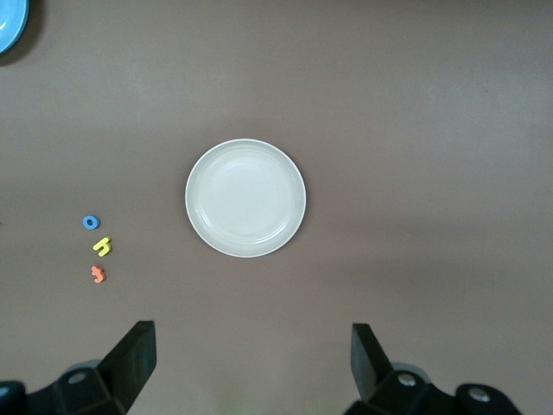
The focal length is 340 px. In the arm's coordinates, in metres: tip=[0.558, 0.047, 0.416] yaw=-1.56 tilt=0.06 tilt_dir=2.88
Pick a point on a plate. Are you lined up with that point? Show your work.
Plate: at (244, 196)
Going straight down, the gripper lands at: (273, 201)
Offset right in the image ≈ -0.049 m
Offset up in the image ≈ 0.010 m
Image right, in the arm's axes = (cos(yaw), sin(yaw)) = (cos(-1.56), sin(-1.56)) = (0.011, -1.000)
Image up, in the arm's axes = (-sin(yaw), cos(yaw)) = (1.000, 0.011)
Move = offset right * image right + offset up * image up = -0.049 * (0.011, -1.000) + 0.010 * (1.000, 0.011) = (0.009, 0.049) m
Target = tip + move = (0.558, 0.047) + (0.009, 0.049) = (0.567, 0.096) m
Distance to move = sqrt(0.009^2 + 0.049^2) = 0.050 m
Lined up (within 0.02 m)? 0.050 >= 0.02, so no
